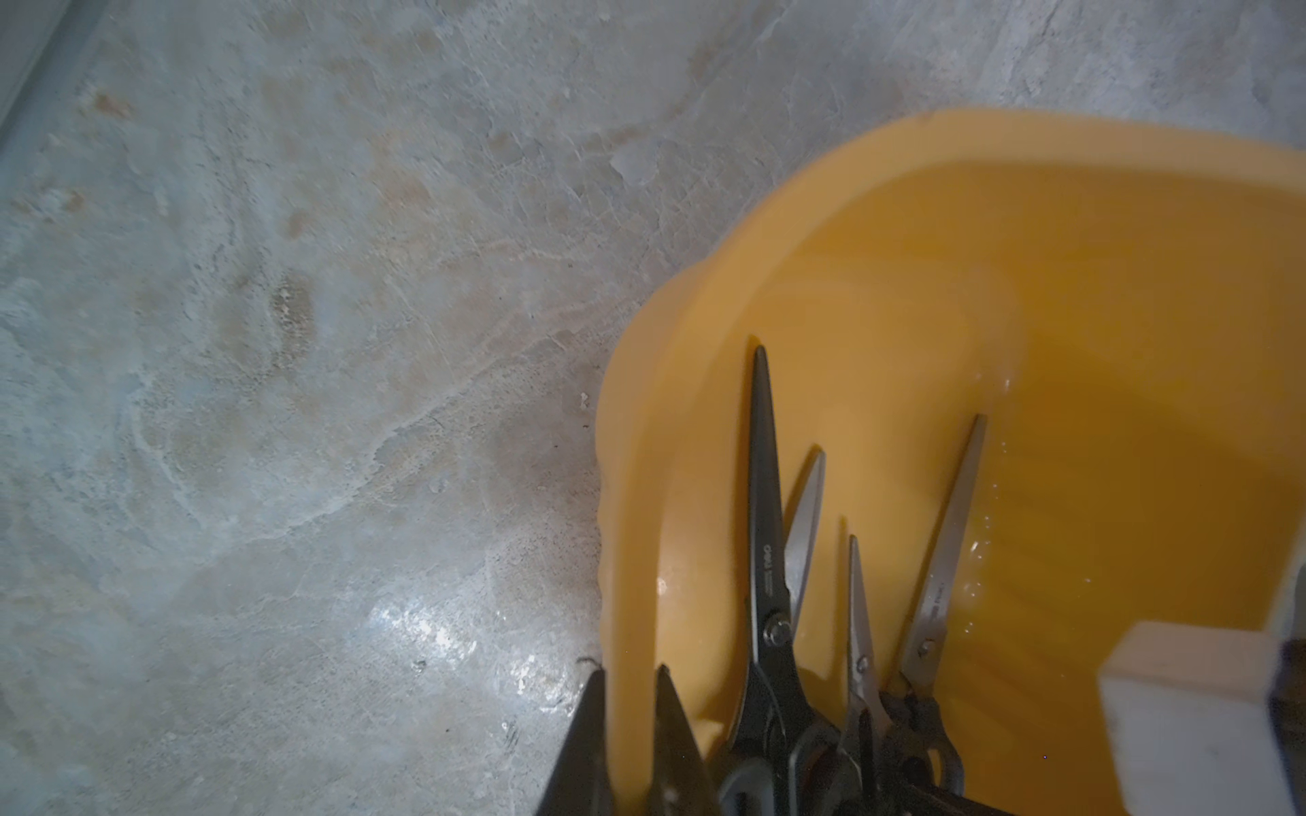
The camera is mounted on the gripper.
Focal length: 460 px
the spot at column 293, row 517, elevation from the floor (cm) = 0.0
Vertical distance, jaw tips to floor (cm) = 6.4
